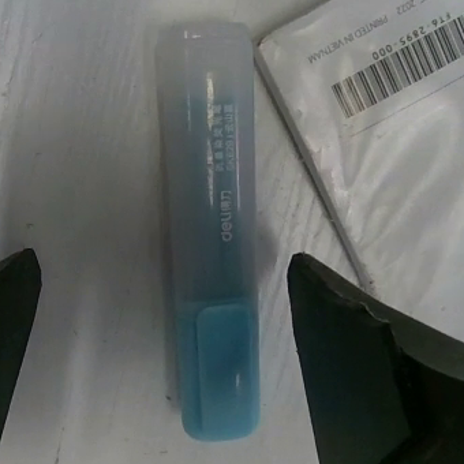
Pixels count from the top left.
distance from the blue highlighter pen @ column 213, row 231 to the barcode-printed white sheet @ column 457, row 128 (meters)? No need to be exact. Return JSON. Answer: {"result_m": 0.08}
Guess how far the blue highlighter pen is from the lens. I need it in meters. No need to be exact. Return JSON. Answer: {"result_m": 0.14}
Measured side to side, is the blue highlighter pen larger than 0.01 meters? Return JSON. Answer: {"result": true}
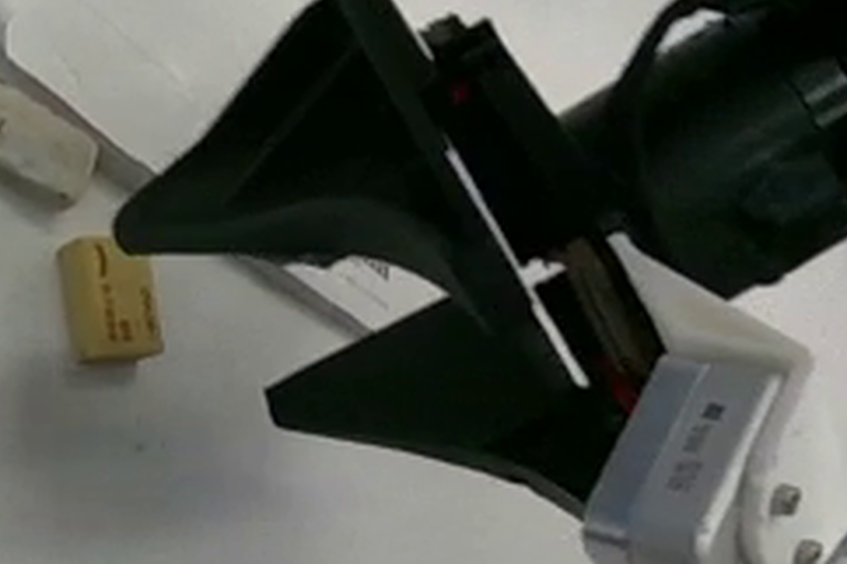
Guess how far the yellow eraser is from the lens. I need it in meters. No need to be exact. Return JSON. Answer: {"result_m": 0.37}
Measured side to side, is the yellow eraser larger than 0.043 meters? Return JSON. Answer: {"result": false}
